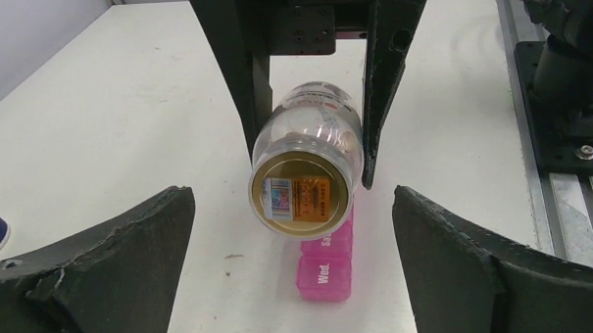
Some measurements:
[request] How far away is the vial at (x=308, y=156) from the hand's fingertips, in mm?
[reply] 20
